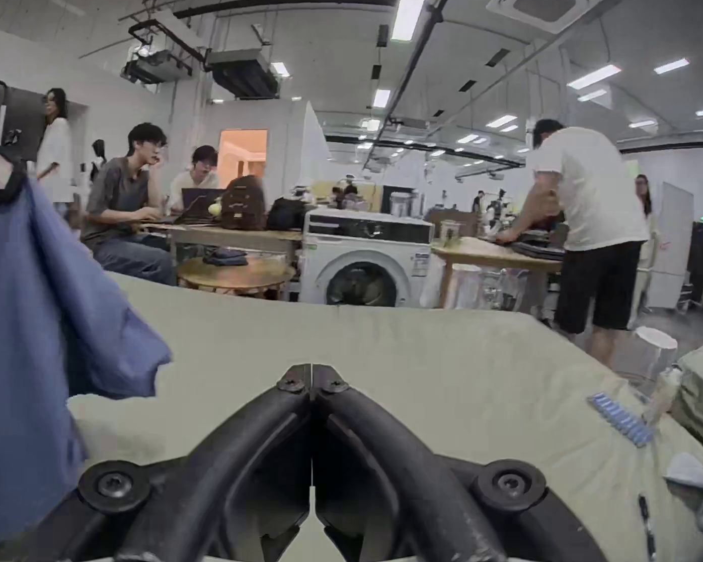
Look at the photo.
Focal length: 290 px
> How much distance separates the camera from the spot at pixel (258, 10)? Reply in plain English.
Maybe 387.2 centimeters.
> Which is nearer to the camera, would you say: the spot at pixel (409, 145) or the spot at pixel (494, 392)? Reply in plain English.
Closer: the spot at pixel (494, 392)
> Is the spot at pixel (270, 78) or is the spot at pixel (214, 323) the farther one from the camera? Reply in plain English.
I think the spot at pixel (270, 78).
